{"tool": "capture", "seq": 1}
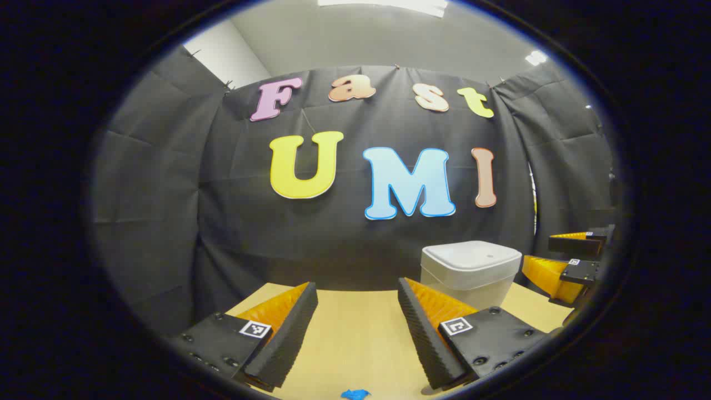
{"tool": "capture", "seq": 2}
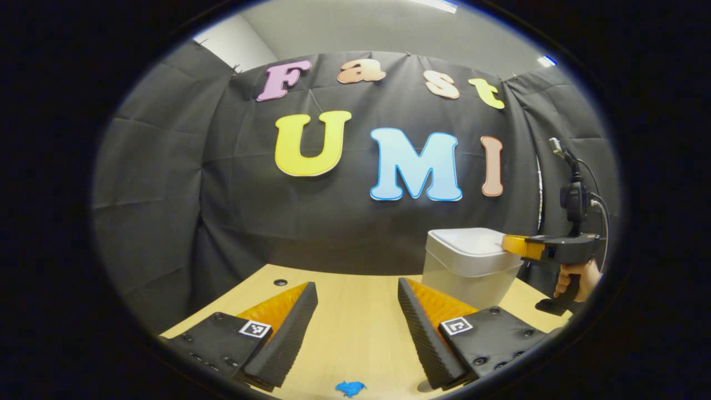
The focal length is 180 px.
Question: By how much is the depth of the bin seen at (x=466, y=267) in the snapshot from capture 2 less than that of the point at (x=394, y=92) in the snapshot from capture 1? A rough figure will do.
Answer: 52 cm

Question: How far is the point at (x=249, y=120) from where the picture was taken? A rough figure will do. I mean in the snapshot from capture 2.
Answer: about 72 cm

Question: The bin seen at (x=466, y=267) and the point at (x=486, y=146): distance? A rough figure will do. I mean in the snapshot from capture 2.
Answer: about 80 cm

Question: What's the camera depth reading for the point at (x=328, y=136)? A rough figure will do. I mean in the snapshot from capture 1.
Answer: about 77 cm

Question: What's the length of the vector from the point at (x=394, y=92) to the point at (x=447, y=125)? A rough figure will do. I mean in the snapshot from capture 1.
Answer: about 35 cm

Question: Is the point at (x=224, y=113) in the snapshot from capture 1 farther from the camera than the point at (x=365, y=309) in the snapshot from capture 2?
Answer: yes

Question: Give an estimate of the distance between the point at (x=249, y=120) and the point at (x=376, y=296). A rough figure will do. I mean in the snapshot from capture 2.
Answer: about 111 cm

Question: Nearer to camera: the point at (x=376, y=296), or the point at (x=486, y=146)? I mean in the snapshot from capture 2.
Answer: the point at (x=376, y=296)

